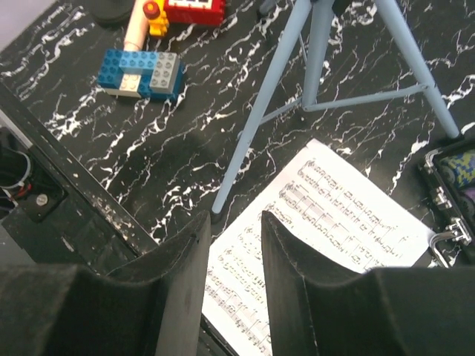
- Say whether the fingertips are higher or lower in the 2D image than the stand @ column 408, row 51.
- lower
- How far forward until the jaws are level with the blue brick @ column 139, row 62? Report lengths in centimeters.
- 37.4 cm
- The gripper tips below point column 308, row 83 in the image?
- yes
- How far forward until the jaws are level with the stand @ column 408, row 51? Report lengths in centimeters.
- 19.0 cm
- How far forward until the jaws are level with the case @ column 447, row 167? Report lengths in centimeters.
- 16.9 cm
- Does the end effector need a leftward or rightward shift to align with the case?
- right
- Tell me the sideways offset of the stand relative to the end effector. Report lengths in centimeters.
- 16.4 cm to the right
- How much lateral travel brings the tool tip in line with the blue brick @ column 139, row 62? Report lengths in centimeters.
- 16.1 cm to the left
